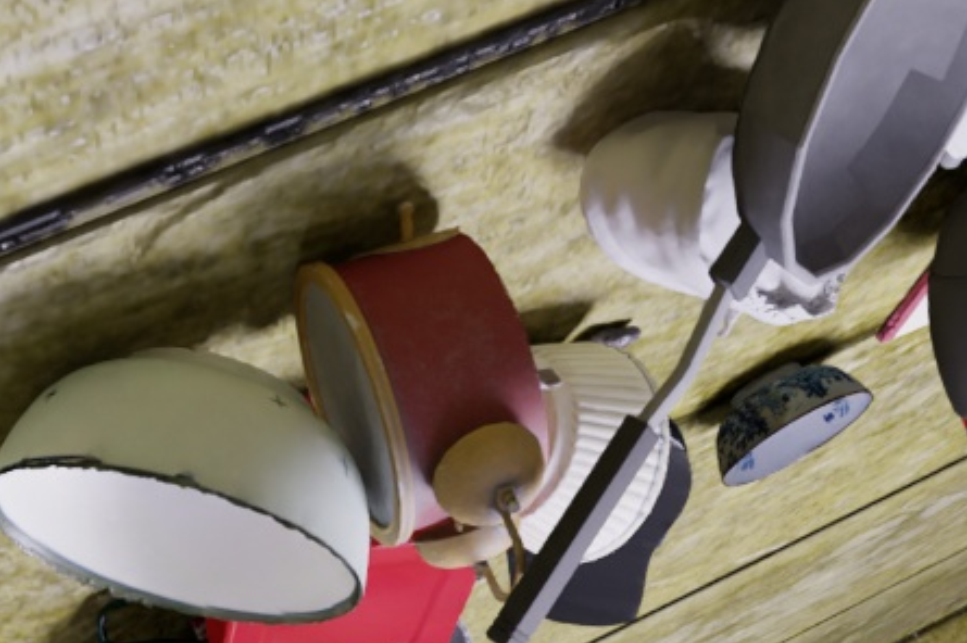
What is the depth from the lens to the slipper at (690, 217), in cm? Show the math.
Edge pixels: (643, 115), (787, 325)
True size across the line of sight ≈ 11.6 cm
Size in pixels = sqrt((787 - 643)^2 + (325 - 115)^2) = 255 px
Focal length ≈ 1990 px
Distance = focal length * true size / size in pixels = 1990 * 11.6 / 255 = 90.5 cm
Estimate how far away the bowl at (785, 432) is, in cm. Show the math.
Edge pixels: (721, 479), (871, 392)
True size across the line of sight ≈ 11.4 cm
Size in pixels = sqrt((871 - 721)^2 + (479 - 392)^2) = 173 px
Distance = focal length * true size / size in pixels = 1990 * 11.4 / 173 = 131.1 cm
